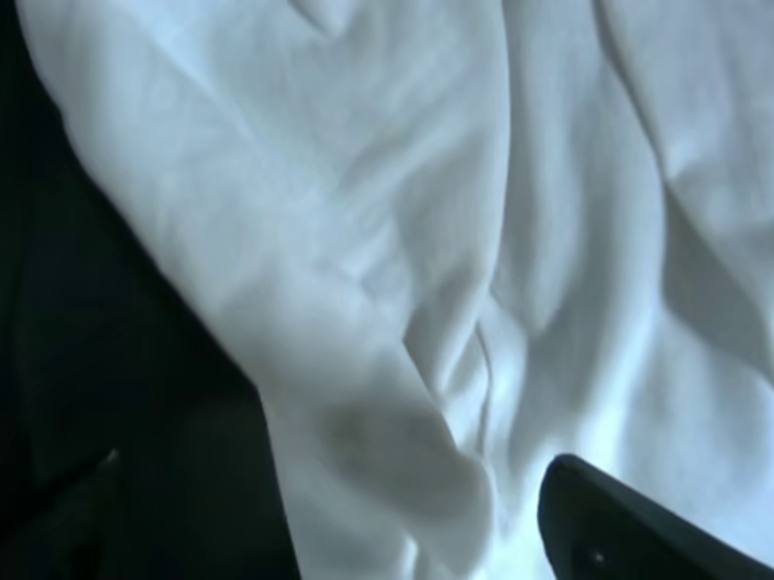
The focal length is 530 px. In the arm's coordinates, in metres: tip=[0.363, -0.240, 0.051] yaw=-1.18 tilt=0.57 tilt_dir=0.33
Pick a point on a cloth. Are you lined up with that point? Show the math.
Cloth: pixel (21, 356)
Spot straight below the gripper: (329, 452)
Error right in the picture: about -0.081 m
Error up in the picture: about 0.022 m
Picture right, in the arm's axes = (cos(yaw), sin(yaw)) = (cos(-1.18), sin(-1.18)) = (0.381, -0.925)
Picture up, in the arm's axes = (-sin(yaw), cos(yaw)) = (0.925, 0.381)
Move = error right * picture right + error up * picture up = -0.081 * (0.381, -0.925) + 0.022 * (0.925, 0.381) = (-0.011, 0.083) m
Goal = tip + move = (0.363, -0.240) + (-0.011, 0.083) = (0.352, -0.157) m
Distance to move = sqrt((-0.011)^2 + 0.083^2) = 0.084 m
Lined up (within 0.02 m)? 0.084 >= 0.02, so no
